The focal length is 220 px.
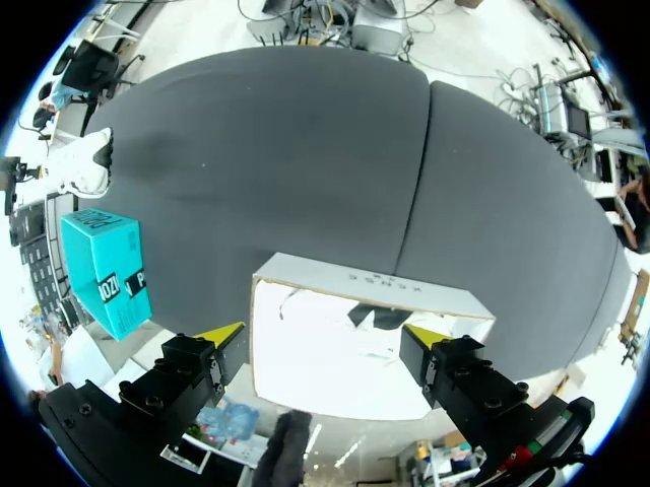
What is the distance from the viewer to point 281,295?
279 millimetres

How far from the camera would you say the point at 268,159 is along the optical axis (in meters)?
0.32

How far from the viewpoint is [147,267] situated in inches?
16.34

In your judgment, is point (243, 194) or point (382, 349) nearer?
point (382, 349)

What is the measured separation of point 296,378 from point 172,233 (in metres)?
0.39

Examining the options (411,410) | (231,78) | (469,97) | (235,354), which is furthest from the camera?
(411,410)

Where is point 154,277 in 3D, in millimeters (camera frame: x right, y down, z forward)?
(-438, 73, 420)

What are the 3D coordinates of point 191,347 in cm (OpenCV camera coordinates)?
(-5.4, 4.0, 6.7)

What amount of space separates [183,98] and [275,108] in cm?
23.8

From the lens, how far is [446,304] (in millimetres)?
278

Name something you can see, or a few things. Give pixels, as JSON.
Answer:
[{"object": "teal box", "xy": [103, 268]}, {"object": "lifted sneaker", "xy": [82, 167]}]

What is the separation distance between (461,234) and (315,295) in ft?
0.89

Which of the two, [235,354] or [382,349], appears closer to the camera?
[235,354]

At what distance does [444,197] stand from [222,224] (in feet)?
1.28

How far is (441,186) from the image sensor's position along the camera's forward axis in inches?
12.06

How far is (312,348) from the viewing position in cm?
29.8

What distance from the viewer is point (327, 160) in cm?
31.7

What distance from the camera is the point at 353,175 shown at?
318 millimetres
